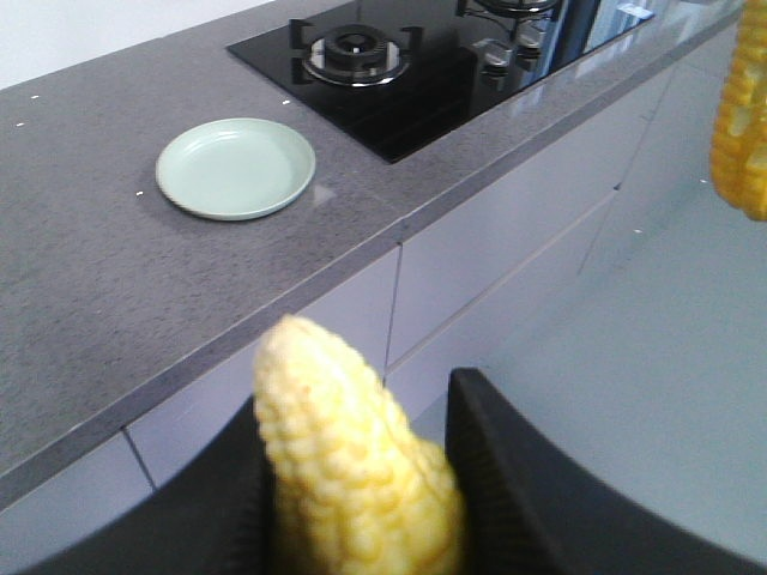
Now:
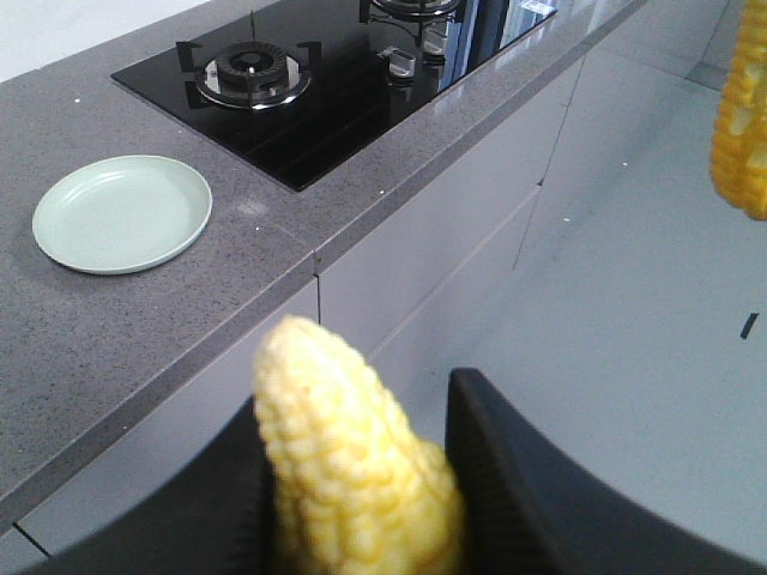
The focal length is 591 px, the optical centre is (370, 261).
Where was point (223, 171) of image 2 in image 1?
[323, 140]
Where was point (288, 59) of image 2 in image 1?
[389, 43]
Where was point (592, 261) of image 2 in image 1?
[661, 276]
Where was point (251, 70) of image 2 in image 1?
[355, 50]
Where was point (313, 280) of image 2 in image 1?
[396, 247]
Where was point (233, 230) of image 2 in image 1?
[330, 192]
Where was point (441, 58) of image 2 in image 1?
[536, 51]
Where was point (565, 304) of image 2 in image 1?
[628, 315]
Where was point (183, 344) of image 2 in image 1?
[282, 286]
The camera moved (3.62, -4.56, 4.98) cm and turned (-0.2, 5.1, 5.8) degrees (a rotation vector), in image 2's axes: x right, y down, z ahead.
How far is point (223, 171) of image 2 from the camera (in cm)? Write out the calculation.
Same point in image 1: (323, 140)
Lens distortion: small
Corrected for the turn = (323, 140) rotated by (0.2, -5.1, -5.8) degrees = (257, 144)
Disparity in x = 257 − 223 = 34 px
Pixels from centre = 257 − 370 = -113 px
Depth = (focal length × move right − pixels from centre × move ahead) / disparity = (591 × 3.62 − (-113) × 4.98) / 34 = (2139.42 − (-562.74)) / 34 = 2702.16 / 34 = 79.5 cm
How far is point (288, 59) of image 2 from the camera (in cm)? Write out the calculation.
Same point in image 1: (389, 43)
Lens distortion: small
Corrected for the turn = (389, 43) rotated by (0.2, -5.1, -5.8) degrees = (314, 42)
Disparity in x = 314 − 288 = 26 px
Pixels from centre = 314 − 370 = -56 px
Depth = (focal length × move right − pixels from centre × move ahead) / disparity = (591 × 3.62 − (-56) × 4.98) / 26 = (2139.42 − (-278.88)) / 26 = 2418.3 / 26 = 93.0 cm
